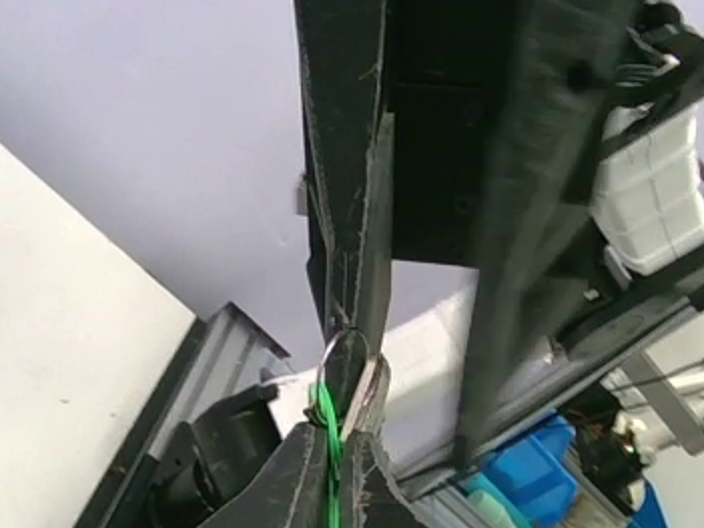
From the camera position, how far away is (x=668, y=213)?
0.443 meters

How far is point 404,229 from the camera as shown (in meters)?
0.210

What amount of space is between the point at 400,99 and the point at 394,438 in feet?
2.479

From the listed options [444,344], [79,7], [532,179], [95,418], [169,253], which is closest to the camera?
[532,179]

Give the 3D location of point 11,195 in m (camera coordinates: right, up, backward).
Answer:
(-0.310, 0.061, -0.729)

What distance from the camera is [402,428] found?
35.29 inches

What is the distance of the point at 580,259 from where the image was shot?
20.7 cm

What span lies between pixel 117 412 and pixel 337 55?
1.798ft

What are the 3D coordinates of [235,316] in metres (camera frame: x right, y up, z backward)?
(-0.127, -0.058, -0.869)

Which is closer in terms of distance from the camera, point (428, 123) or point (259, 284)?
point (428, 123)

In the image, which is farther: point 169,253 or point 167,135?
point 169,253

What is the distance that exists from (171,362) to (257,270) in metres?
0.146

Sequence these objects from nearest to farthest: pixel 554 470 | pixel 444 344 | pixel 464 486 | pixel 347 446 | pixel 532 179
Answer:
pixel 347 446
pixel 532 179
pixel 444 344
pixel 464 486
pixel 554 470

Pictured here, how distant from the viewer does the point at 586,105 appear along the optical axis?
16.2cm

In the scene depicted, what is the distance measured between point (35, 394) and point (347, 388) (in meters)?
0.516

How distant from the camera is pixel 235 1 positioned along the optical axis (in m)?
0.731

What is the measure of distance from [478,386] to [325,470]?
45 mm

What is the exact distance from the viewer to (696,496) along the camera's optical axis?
103.67 inches

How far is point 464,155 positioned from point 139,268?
0.661m

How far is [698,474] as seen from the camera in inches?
105.89

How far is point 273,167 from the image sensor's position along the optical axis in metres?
0.792

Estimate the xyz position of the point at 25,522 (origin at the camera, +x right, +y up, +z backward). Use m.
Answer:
(-0.223, -0.176, -0.522)
